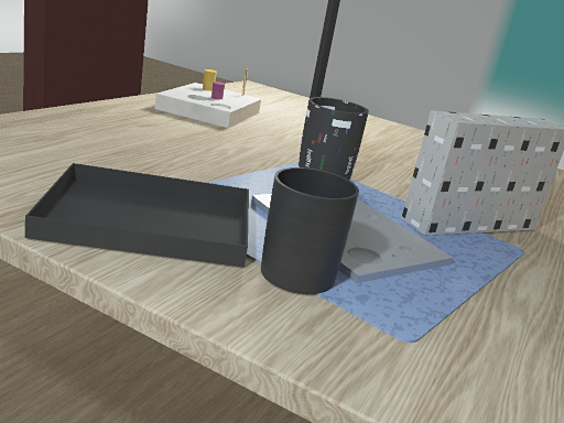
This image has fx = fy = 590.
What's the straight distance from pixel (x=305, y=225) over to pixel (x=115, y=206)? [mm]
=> 232
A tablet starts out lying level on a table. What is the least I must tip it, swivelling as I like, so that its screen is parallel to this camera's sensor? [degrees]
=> 68
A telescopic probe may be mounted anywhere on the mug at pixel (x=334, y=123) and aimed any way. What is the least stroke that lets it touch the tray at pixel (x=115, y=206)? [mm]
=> 137
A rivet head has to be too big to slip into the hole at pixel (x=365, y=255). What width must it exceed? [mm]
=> 36
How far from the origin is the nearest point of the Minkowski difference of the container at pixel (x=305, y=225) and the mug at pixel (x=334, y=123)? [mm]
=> 215
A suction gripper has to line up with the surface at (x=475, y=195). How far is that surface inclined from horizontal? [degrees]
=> 90
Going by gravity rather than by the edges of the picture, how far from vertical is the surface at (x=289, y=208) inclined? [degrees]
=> 0
